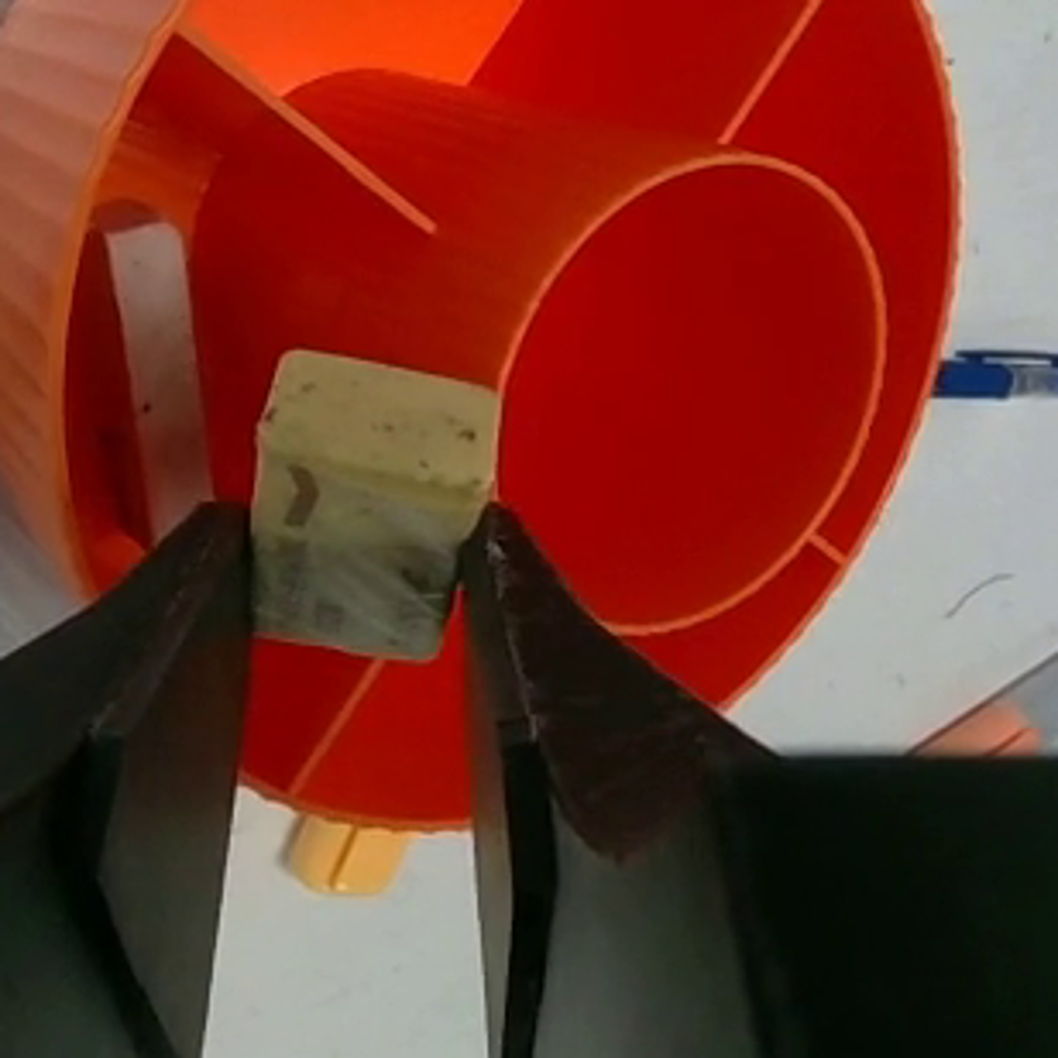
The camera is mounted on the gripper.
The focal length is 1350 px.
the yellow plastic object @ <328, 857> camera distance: 29.9cm
